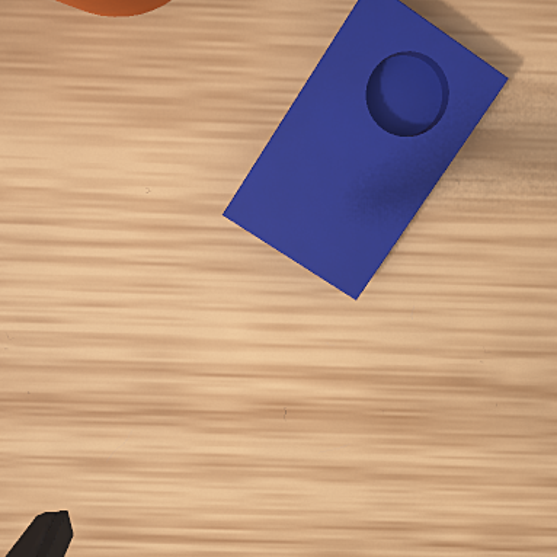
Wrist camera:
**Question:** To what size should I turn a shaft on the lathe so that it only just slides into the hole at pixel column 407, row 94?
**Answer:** Roughly 2.6 cm

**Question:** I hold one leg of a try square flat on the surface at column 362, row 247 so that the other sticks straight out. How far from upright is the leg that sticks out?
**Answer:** Roughly 0 degrees

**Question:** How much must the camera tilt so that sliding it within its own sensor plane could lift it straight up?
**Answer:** Roughly 76 degrees

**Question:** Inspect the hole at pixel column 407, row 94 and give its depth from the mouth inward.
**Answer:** Roughly 1.1 cm

